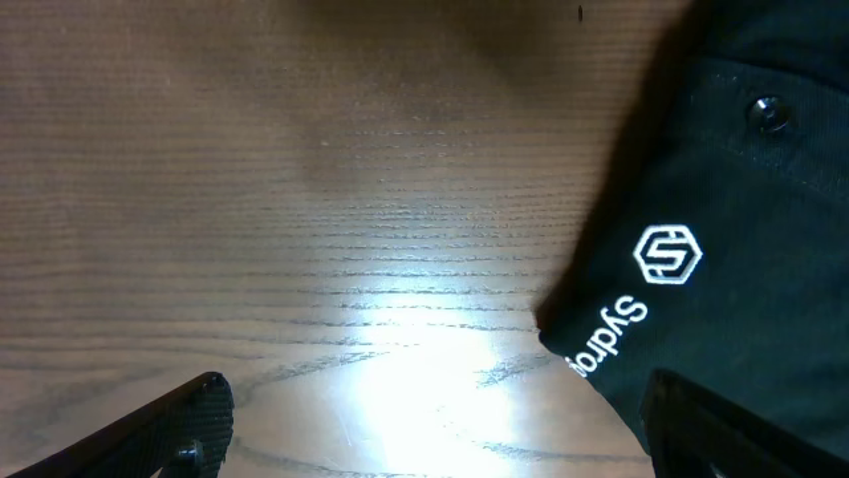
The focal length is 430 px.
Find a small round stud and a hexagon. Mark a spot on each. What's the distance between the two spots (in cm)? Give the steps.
Small round stud: at (767, 112), depth ≈ 13.7 cm
Hexagon: at (666, 255), depth ≈ 15.6 cm
Difference across the image ≈ 5.2 cm
Depth difference = 15.6 - 13.7 = 1.9 cm
Distance = sqrt(difference across the image^2 + depth difference^2) = sqrt(5.2^2 + 1.9^2) = 5.5 cm
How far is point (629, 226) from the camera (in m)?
0.164
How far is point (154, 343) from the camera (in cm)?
19.7
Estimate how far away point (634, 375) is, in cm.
17.1
